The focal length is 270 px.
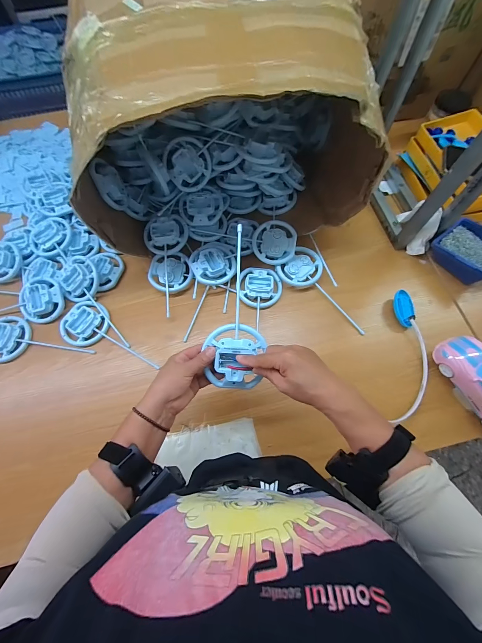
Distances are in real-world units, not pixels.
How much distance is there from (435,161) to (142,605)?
0.896 m

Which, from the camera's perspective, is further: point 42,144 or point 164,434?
point 42,144

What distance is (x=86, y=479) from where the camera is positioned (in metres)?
0.327

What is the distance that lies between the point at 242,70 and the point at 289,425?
56.7 centimetres

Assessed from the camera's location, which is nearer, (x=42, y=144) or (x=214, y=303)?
(x=214, y=303)

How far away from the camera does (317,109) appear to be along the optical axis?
25.25 inches

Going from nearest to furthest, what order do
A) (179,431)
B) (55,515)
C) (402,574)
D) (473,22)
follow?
(402,574) → (55,515) → (179,431) → (473,22)

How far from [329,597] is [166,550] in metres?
0.101

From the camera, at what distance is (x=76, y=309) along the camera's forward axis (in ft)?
2.057

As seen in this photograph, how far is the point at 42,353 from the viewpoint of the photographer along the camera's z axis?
2.012 ft

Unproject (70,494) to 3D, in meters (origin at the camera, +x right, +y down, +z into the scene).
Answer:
(-0.205, 0.208, 0.320)

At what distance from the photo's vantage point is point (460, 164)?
0.461 m

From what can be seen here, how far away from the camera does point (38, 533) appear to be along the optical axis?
29.9 cm

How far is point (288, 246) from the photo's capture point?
0.626 m

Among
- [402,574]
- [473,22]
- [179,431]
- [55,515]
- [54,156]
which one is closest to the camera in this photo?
[402,574]

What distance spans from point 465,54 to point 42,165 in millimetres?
1160

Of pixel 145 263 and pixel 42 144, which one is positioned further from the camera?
pixel 42 144

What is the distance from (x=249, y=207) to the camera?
0.686 metres

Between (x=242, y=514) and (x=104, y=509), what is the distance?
0.211 metres

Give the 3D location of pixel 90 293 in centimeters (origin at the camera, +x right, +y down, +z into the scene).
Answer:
(-35.7, -6.6, 63.4)

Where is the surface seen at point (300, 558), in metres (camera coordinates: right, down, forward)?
(0.037, 0.149, 0.167)

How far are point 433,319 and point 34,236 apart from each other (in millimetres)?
986

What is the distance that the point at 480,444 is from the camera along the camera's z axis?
1.127m
